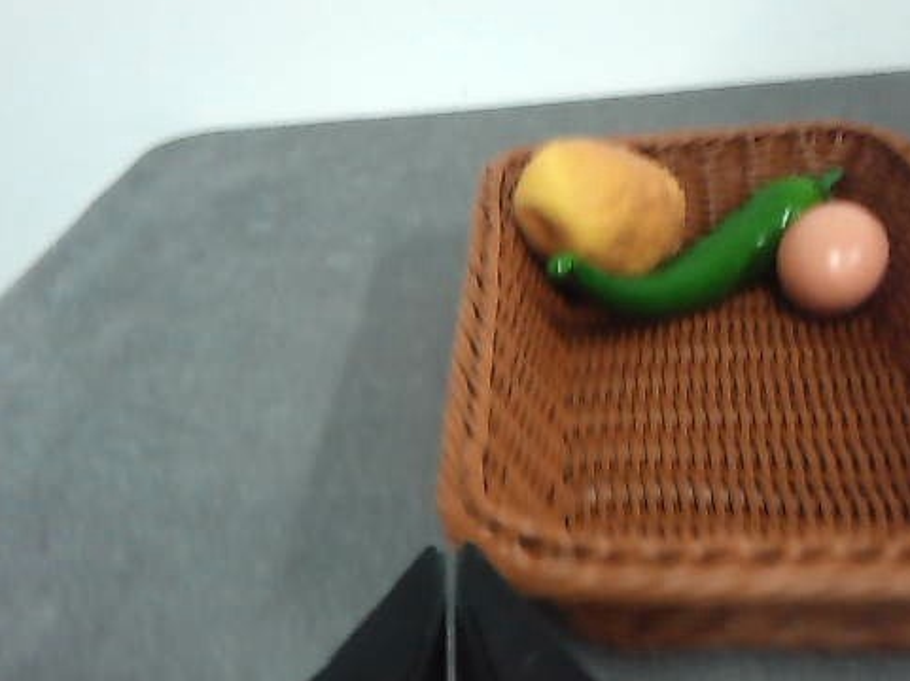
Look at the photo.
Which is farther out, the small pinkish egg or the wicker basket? The small pinkish egg.
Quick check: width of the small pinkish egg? About 0.047 meters.
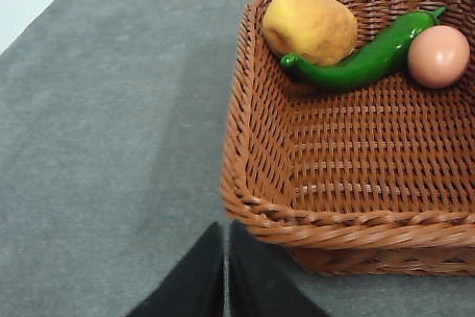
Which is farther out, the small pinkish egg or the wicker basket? The small pinkish egg.
